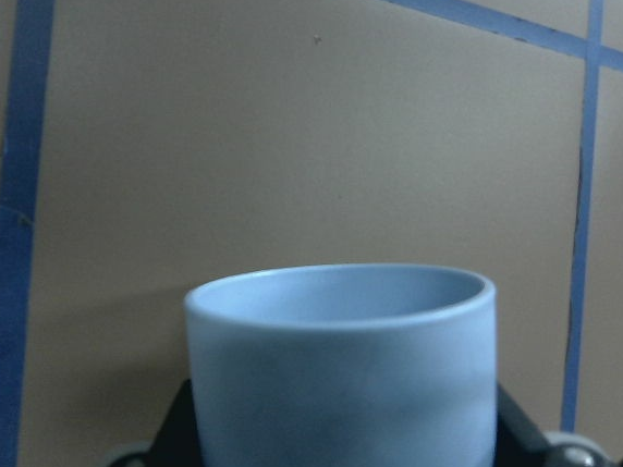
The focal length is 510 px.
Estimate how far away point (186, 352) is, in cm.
16.4
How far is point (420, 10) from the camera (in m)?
0.200
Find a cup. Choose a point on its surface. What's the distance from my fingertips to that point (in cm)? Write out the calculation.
Where the fingertips would meet: pixel (336, 395), depth ≈ 16.0 cm
Cup: pixel (331, 369), depth ≈ 10.1 cm
Ahead = object depth − fingertip depth = 10.1 − 16.0 = -5.9 cm
Right of the fingertips ≈ -0.5 cm
Down from the fingertips ≈ -2.7 cm
Straight-line distance = √(ahead² + right² + down²) = √((-5.9)² + (-0.5)² + (-2.7)²) = 6.5 cm
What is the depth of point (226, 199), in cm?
16.9
